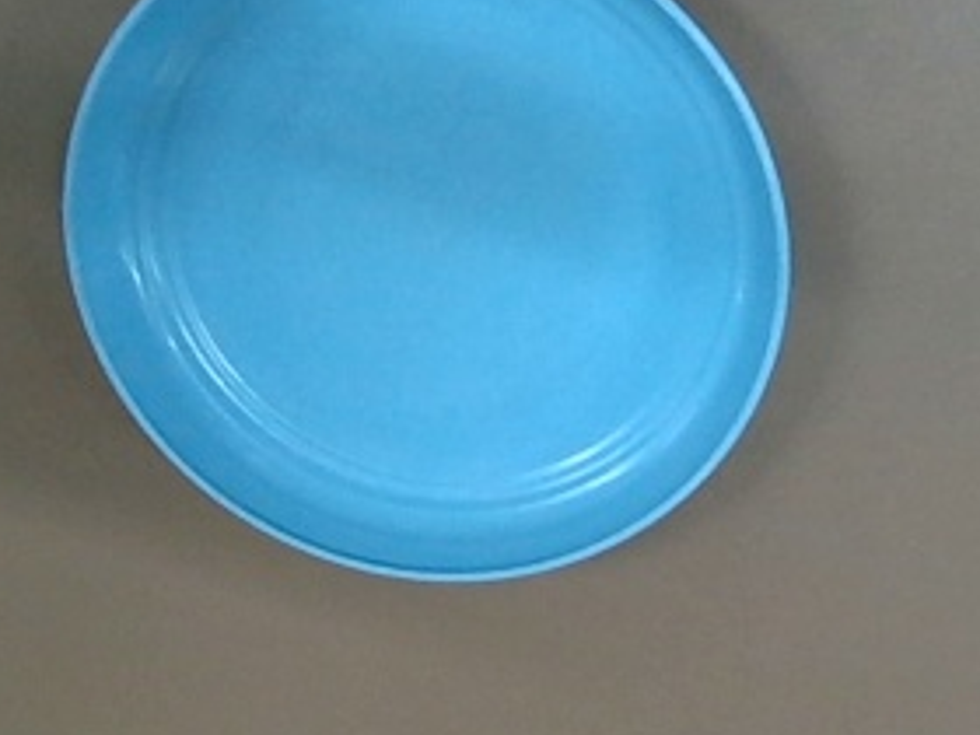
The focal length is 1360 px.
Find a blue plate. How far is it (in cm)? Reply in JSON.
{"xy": [425, 218], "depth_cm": 38.1}
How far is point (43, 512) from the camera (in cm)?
43.4
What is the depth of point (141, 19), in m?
0.344
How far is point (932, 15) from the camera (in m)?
0.352
